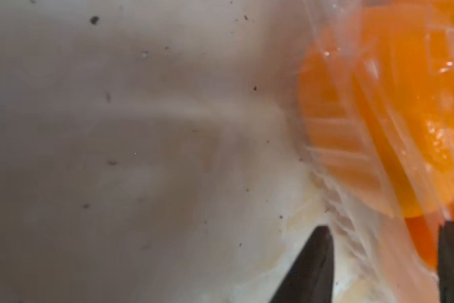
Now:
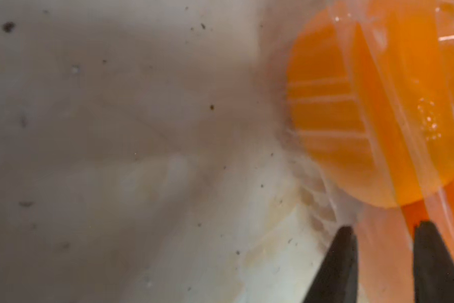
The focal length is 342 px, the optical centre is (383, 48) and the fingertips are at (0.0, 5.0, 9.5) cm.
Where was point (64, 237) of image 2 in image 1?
[140, 191]
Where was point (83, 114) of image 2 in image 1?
[153, 92]
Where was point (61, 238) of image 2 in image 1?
[138, 192]
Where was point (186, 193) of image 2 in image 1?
[235, 162]
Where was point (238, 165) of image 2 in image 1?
[277, 140]
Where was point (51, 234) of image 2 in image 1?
[131, 188]
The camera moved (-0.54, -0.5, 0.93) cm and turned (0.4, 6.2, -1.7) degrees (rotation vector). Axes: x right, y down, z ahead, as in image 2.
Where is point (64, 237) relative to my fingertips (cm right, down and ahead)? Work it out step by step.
Same point in image 1: (140, 191)
Lens distortion: small
With the camera's turn undone = (140, 191) rotated by (-0.4, -6.2, 1.7) degrees = (74, 198)
Parallax in y = 198 - 237 = -39 px
Pixels from centre = 198 - 48 = 150 px
Depth = (focal length × move down - pixels from centre × move ahead) / parallax = (342 × (-0.5) - 150 × 0.93) / (-39) = (-171 - 139.5) / (-39) = -310.5 / (-39) = 8.0 cm
Right of the camera ≈ -7.5 cm
Down from the camera ≈ 4.1 cm
From the fingertips = (right, down, depth) - fingertips = (-7.5, 4.1, 8.0) - (0.0, 5.0, 9.5) = (-7.5, -0.9, -1.5) cm
Between the fingers? no
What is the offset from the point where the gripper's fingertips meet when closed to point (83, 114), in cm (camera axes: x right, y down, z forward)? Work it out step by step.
Same point in image 1: (153, 92)
Lens distortion: small
With the camera's turn undone = (153, 92) rotated by (-0.4, -6.2, 1.7) degrees = (93, 90)
Parallax in y = 90 - 114 = -24 px
Pixels from centre = 90 - 48 = 42 px
Depth = (focal length × move down - pixels from centre × move ahead) / parallax = (342 × (-0.5) - 42 × 0.93) / (-24) = (-171 - 39.06) / (-24) = -210.06 / (-24) = 8.8 cm
Right of the camera = (x - centre x) × depth / focal length = (83 - 383) × 8.8 / 342 = -7.7 cm
Down from the camera = (y - centre y) × depth / focal length = (114 - 48) × 8.8 / 342 = 1.7 cm
From the fingertips = (right, down, depth) - fingertips = (-7.7, 1.7, 8.8) - (0.0, 5.0, 9.5) = (-7.7, -3.3, -0.7) cm
Between the fingers? no
